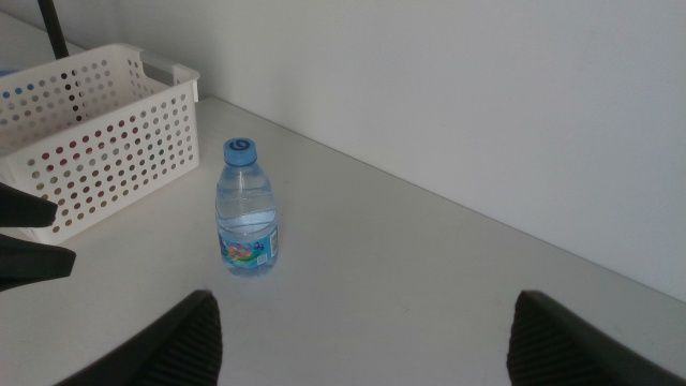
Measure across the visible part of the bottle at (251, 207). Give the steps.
Actual size ≈ 6.3 cm
Endpoints: (215, 207), (276, 207)
Size in the image = 276 - 215 = 61 px
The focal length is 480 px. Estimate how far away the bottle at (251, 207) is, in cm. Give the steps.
Depth = focal length × actual size / size in the image = 480 × 6.3 / 61 = 49.6 cm
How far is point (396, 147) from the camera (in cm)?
70.2
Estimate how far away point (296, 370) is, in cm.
47.0
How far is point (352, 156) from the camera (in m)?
0.765
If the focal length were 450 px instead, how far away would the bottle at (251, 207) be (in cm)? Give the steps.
Depth = focal length × actual size / size in the image = 450 × 6.3 / 61 = 46.5 cm
